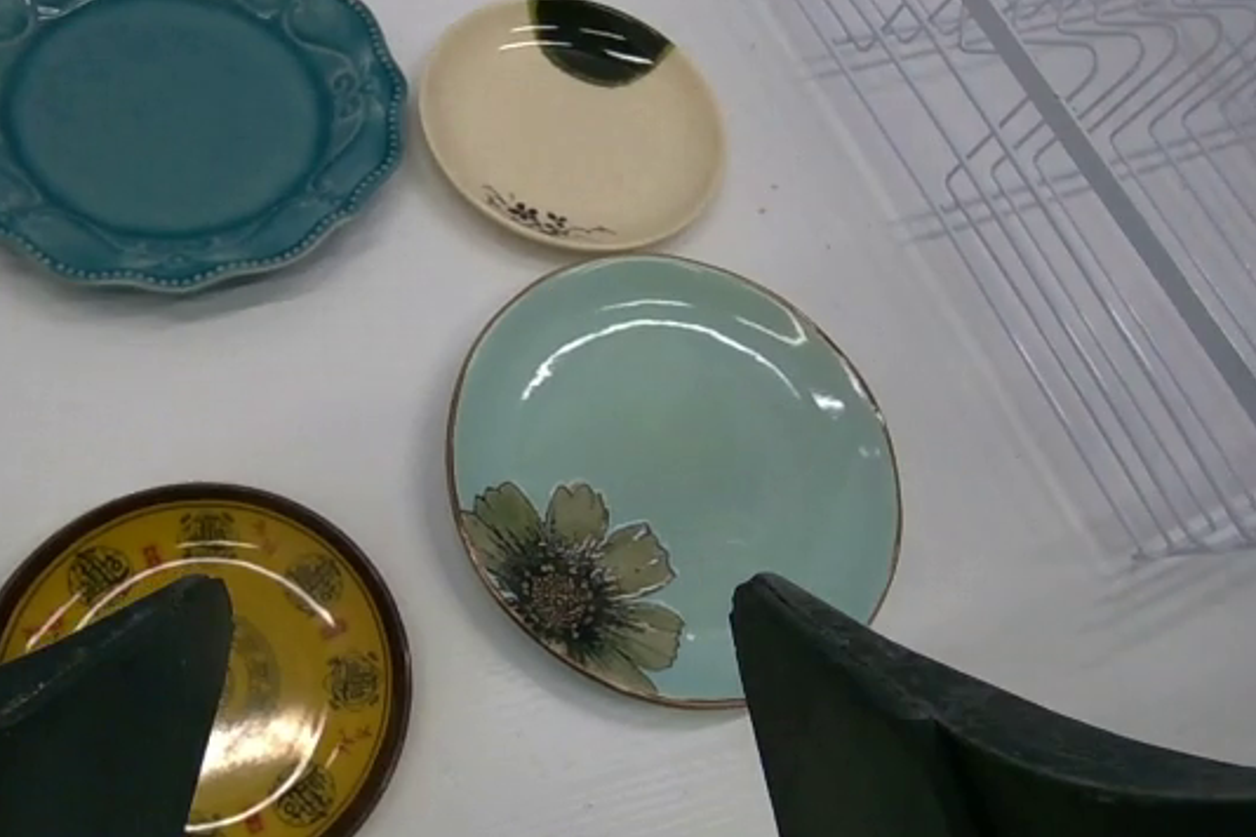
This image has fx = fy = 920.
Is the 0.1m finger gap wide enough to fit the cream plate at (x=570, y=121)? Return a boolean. False
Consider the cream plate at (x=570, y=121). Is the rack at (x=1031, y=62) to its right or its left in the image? right
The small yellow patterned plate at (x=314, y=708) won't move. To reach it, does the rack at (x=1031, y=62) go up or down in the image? down
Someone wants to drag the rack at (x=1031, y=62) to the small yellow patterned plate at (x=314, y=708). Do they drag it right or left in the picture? left
